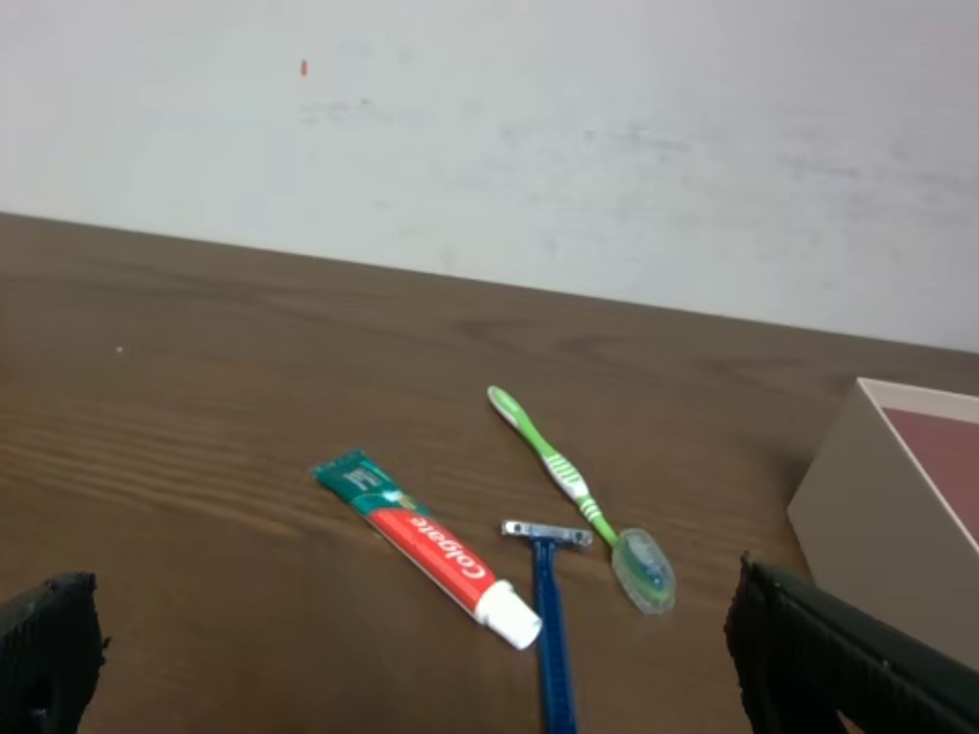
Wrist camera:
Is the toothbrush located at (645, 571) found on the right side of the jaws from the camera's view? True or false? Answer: true
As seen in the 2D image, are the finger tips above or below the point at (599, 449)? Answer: below
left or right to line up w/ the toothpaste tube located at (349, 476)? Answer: left
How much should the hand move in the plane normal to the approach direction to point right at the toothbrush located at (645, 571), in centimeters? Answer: 11.4 cm right, 15.0 cm down
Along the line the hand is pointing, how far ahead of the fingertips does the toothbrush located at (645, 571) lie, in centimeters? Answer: 16.6 cm
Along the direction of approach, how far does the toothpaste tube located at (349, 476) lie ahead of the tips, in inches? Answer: 8.7 in
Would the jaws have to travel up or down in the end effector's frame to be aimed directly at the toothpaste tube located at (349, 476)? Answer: down
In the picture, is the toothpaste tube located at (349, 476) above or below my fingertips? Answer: above
